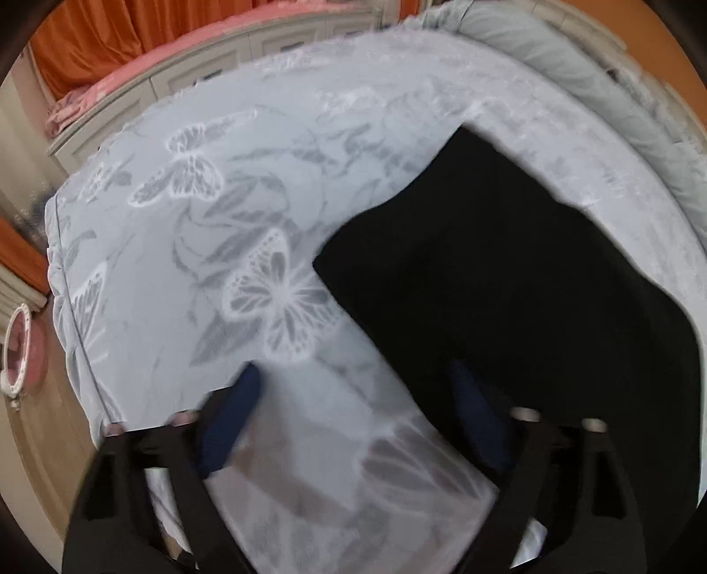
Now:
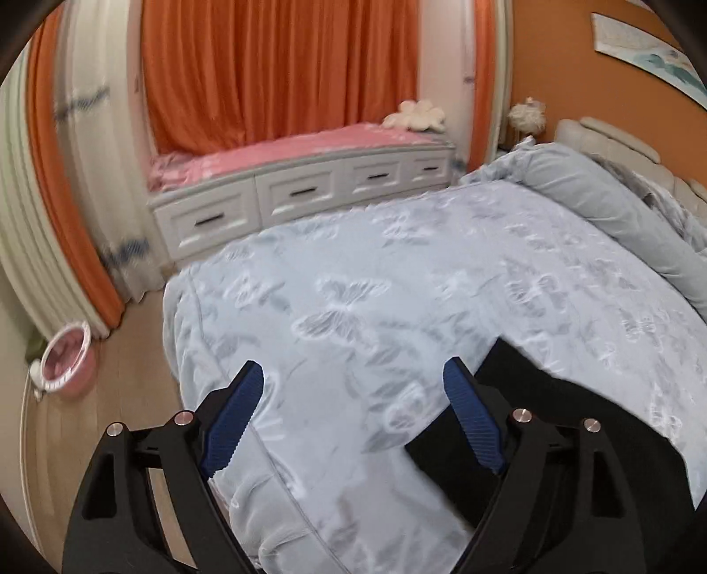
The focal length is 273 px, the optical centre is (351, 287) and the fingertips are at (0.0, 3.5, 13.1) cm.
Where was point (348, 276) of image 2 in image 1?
[205, 120]
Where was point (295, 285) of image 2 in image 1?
[144, 152]
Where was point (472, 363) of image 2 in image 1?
[379, 186]
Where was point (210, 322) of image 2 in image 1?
[65, 234]
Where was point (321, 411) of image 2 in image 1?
[142, 304]
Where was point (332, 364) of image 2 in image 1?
[161, 229]
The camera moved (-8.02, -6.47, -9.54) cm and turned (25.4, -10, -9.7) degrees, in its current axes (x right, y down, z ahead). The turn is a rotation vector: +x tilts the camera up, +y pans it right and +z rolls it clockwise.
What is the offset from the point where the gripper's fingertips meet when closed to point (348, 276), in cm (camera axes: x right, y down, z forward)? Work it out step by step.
Same point in image 1: (205, 120)
Lens distortion: too large to triangulate
Depth by eye ≈ 39.1 cm
Right of the camera = (x - centre x) * depth / focal length = (348 - 351) * 39.1 / 273 = -0.4 cm
Down from the camera = (y - centre y) * depth / focal length = (276 - 287) * 39.1 / 273 = -1.6 cm
Offset = (right, down, depth) - fingertips = (-0.4, -1.6, 39.1) - (0.0, 3.5, 13.1) = (-0.4, -5.1, 26.0) cm
Between the fingers? no
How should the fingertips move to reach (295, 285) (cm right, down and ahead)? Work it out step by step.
Same point in image 1: (144, 152)
Lens distortion: too large to triangulate
Depth by eye ≈ 37.5 cm
Right of the camera = (x - centre x) * depth / focal length = (295 - 351) * 37.5 / 273 = -7.7 cm
Down from the camera = (y - centre y) * depth / focal length = (285 - 287) * 37.5 / 273 = -0.3 cm
Offset = (right, down, depth) - fingertips = (-7.7, -0.3, 37.5) - (0.0, 3.5, 13.1) = (-7.7, -3.8, 24.4) cm
Between the fingers? no
